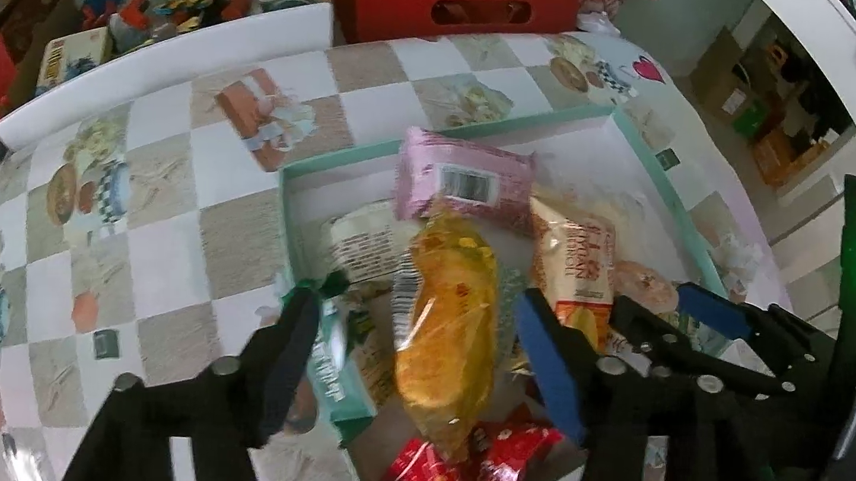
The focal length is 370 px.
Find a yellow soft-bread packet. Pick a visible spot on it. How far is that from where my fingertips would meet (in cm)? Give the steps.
Where the fingertips would meet: at (414, 296), depth ≈ 13.1 cm
Yellow soft-bread packet: at (445, 308), depth ≈ 14.4 cm
Forward = object depth - fingertip depth = 14.4 - 13.1 = 1.3 cm
Right of the fingertips ≈ 1.2 cm
Down from the fingertips ≈ 0.9 cm
Distance = √(forward² + right² + down²) = √(1.3² + 1.2² + 0.9²) = 2.0 cm
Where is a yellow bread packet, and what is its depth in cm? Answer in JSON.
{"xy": [573, 263], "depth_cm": 15.8}
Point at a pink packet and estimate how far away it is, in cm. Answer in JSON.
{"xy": [484, 182], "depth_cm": 21.1}
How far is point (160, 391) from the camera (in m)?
0.062
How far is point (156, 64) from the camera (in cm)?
24.9
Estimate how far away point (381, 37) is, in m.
0.374
